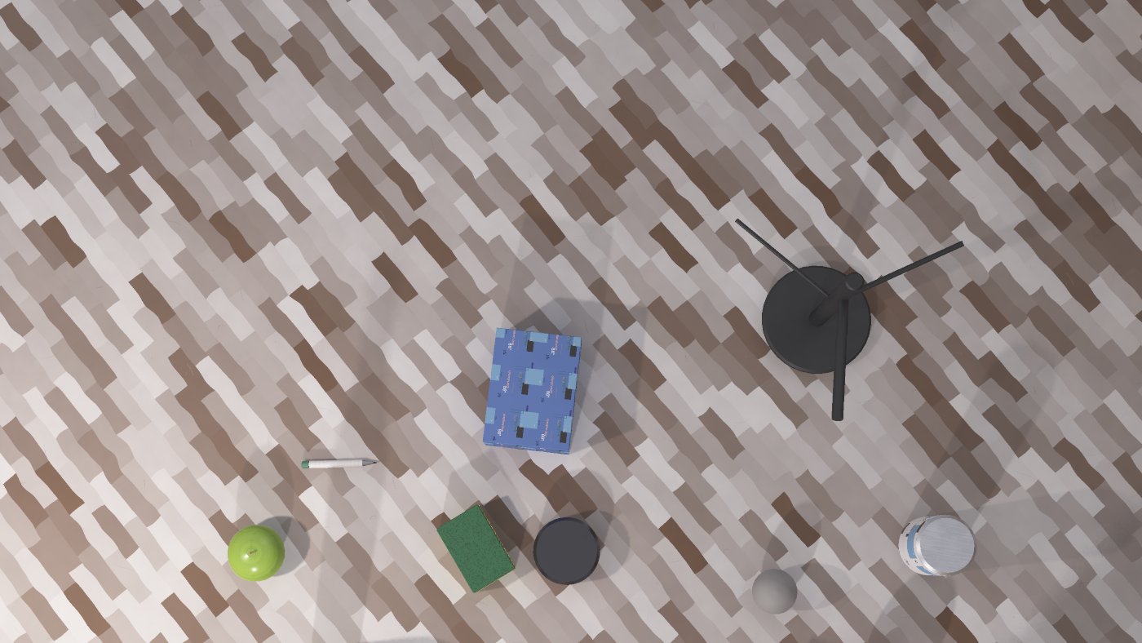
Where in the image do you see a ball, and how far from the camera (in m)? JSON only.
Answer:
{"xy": [774, 591], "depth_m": 1.904}

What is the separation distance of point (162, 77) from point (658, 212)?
695 mm

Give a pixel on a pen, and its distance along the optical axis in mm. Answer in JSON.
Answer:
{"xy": [335, 463], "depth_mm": 1977}

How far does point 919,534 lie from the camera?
1.86 metres

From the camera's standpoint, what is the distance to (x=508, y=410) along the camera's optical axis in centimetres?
192.6

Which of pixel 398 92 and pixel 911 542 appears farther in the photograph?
pixel 398 92

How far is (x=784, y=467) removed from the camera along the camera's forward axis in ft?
6.51

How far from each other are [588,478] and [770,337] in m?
0.30

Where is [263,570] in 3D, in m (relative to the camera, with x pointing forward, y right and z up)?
(1.910, -0.384, -0.312)

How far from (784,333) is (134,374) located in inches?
33.61

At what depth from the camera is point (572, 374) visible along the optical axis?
1.93m

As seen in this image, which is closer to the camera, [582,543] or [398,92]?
[582,543]

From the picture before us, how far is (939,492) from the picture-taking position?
1979mm

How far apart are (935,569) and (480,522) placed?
56.4 cm

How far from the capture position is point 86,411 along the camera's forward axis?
199.8cm

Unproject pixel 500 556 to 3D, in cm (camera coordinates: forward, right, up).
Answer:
(193.0, -8.9, -29.6)

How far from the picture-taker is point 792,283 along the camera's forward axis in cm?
200.7

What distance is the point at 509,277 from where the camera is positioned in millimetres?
2024
